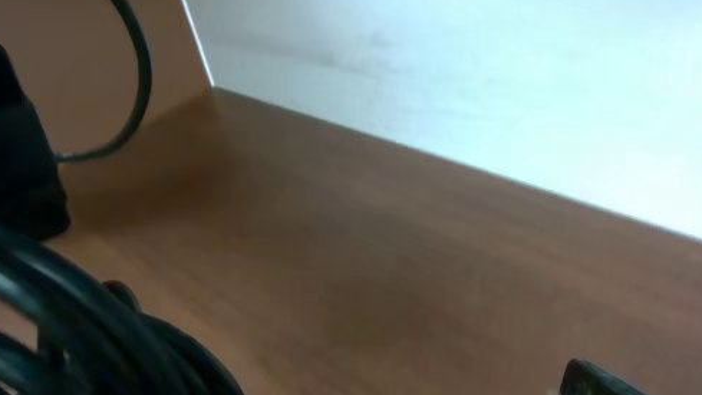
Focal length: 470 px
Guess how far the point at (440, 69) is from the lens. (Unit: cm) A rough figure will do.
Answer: 66 cm or so.
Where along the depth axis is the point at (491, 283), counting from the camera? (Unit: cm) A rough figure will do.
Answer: Looks like 54 cm.
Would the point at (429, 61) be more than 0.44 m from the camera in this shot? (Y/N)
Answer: Y
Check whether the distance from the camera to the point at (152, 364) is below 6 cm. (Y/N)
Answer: N
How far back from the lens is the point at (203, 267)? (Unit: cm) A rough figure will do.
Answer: About 63 cm.
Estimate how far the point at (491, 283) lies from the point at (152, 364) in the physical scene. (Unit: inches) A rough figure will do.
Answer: It's about 20 in.
